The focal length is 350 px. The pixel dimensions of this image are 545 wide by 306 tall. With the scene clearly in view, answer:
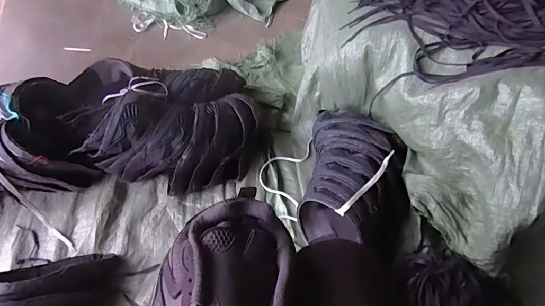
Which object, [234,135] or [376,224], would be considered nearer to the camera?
[376,224]

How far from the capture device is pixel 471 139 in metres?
0.623

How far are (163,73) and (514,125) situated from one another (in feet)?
2.583

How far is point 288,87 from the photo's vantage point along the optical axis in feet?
3.469

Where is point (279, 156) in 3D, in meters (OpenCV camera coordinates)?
(0.015, 0.009, 0.905)

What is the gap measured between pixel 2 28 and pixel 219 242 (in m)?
1.582

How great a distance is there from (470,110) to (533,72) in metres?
0.110

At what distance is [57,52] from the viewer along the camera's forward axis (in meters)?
1.229

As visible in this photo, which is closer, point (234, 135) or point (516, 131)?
point (516, 131)

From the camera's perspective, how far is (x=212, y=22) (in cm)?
130.7

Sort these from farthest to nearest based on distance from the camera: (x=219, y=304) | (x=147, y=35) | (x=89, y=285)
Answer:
(x=147, y=35) > (x=89, y=285) > (x=219, y=304)

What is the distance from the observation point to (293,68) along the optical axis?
113.1 cm

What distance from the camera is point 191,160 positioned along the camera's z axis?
2.563 ft

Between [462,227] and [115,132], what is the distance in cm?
70.3

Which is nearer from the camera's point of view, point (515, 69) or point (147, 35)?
point (515, 69)

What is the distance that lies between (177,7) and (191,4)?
0.186ft

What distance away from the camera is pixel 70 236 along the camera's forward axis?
793 millimetres

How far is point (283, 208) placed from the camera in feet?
2.697

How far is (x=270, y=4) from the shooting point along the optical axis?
1.357m

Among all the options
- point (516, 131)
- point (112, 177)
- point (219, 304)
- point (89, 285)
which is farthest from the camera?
point (112, 177)

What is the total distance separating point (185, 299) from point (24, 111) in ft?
2.543

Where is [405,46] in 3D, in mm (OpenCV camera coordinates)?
(273, -222, 722)

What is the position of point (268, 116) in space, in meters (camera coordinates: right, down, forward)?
(-0.014, -0.106, 0.980)
